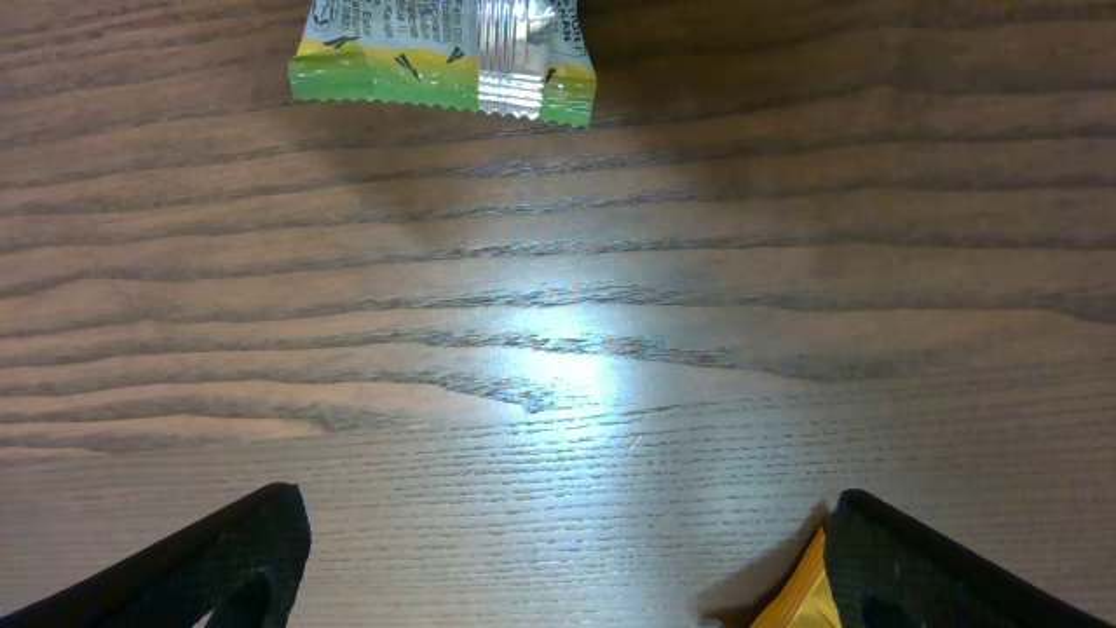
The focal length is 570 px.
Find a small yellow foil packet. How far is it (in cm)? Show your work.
Pixel: (475, 54)
Edge pixels: (301, 36), (591, 64)
Apparent span = sqrt((591 - 301)^2 + (64 - 36)^2) = 291 px
Actual span: about 5.3 cm
Distance from the camera = focal length * actual span / apparent span = 570 * 5.3 / 291 = 10.4 cm
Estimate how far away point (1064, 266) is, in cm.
12.7
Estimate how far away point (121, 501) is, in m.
0.184
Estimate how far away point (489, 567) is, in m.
0.181
